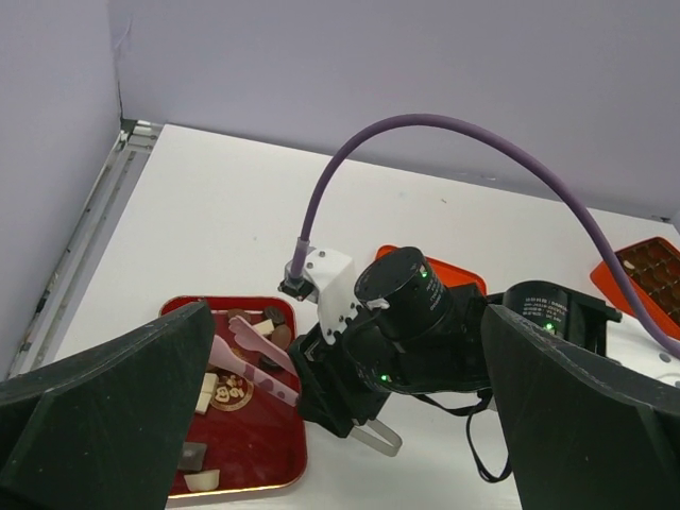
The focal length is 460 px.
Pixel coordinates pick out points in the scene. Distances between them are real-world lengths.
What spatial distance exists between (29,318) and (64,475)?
63.6 centimetres

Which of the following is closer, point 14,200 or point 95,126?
point 14,200

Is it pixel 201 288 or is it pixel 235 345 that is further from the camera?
pixel 201 288

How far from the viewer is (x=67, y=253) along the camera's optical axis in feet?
2.236

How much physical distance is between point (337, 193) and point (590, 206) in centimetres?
60.7

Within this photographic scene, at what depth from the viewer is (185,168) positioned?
78.3 centimetres

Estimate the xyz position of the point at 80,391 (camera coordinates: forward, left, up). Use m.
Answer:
(0.082, 0.046, -0.024)

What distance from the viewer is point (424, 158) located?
918 millimetres

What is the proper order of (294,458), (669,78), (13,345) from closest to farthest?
(294,458)
(13,345)
(669,78)

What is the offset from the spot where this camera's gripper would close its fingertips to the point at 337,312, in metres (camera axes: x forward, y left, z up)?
(0.242, 0.005, -0.031)

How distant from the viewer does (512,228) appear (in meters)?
0.864

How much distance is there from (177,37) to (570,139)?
731 mm

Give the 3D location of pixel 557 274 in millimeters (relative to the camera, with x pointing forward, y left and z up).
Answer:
(809, -392, -35)

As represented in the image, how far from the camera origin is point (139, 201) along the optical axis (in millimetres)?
728

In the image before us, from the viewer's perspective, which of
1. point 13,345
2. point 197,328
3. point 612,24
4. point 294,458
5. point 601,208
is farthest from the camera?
point 601,208

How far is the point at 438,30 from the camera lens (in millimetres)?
725

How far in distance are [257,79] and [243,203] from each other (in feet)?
0.712

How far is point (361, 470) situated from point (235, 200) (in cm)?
45.6

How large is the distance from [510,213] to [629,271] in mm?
235

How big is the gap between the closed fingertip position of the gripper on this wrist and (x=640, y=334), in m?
0.244

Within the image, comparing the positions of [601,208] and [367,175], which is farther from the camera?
[601,208]

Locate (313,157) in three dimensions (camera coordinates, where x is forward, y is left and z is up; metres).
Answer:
(0.876, 0.048, 0.183)

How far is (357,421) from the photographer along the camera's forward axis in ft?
1.329

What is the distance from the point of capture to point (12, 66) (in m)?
0.498

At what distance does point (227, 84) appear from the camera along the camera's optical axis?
2.616ft

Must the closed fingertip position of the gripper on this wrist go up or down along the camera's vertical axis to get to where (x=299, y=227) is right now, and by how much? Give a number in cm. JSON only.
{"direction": "up", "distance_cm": 6.2}

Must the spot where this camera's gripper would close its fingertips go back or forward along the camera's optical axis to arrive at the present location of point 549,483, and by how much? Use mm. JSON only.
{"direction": "back", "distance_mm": 56}
